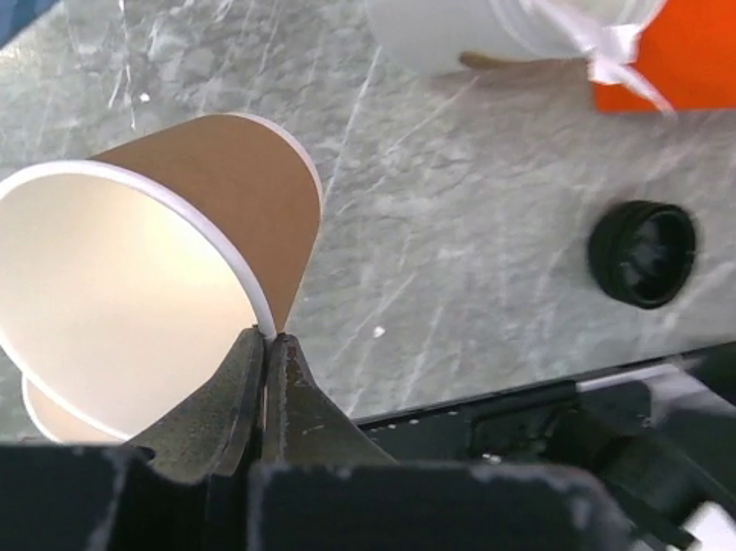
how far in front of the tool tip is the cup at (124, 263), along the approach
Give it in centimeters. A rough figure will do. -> 4 cm
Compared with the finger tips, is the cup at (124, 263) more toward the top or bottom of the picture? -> top
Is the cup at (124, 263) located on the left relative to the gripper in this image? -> yes
